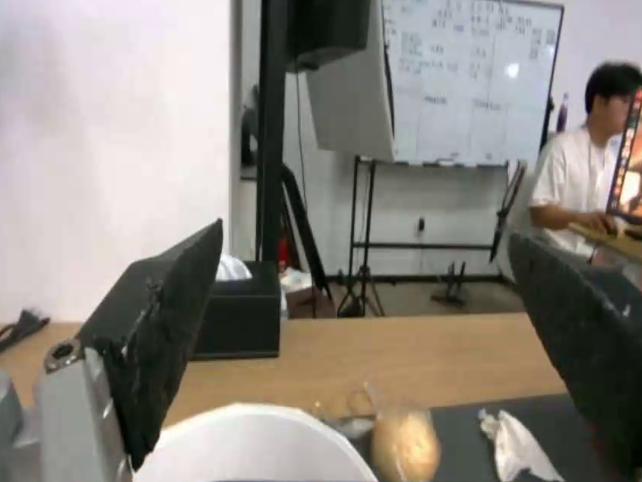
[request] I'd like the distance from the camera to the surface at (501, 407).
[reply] approx. 56.5 cm
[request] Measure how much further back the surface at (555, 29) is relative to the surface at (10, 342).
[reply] approx. 230.5 cm
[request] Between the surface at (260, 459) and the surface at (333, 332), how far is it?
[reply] approx. 37.4 cm
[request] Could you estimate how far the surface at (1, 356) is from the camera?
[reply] approx. 58.6 cm
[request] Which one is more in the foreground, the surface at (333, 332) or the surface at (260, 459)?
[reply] the surface at (260, 459)
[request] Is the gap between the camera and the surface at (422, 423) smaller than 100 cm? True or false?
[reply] true
